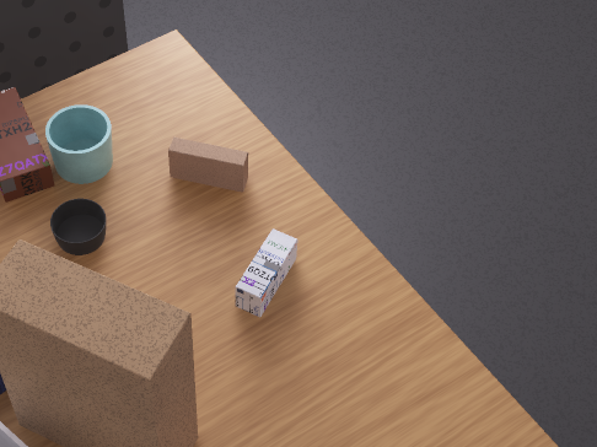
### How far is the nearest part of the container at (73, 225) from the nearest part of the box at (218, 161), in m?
0.101 m

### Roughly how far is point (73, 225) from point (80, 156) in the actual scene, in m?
0.080 m

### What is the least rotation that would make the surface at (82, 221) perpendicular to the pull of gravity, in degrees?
1 degree

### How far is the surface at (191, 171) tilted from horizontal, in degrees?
90 degrees

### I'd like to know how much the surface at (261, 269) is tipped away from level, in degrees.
0 degrees

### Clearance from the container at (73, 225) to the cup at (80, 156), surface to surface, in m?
0.043 m

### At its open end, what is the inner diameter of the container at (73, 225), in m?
0.061 m

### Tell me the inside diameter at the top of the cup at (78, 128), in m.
0.068 m

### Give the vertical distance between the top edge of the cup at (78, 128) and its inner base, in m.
0.054 m

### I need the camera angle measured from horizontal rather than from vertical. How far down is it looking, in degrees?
53 degrees

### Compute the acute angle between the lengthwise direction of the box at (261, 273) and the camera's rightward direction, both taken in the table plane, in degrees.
64 degrees

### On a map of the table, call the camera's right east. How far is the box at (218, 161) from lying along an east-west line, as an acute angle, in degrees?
13 degrees

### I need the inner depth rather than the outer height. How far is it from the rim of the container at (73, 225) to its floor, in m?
0.025 m

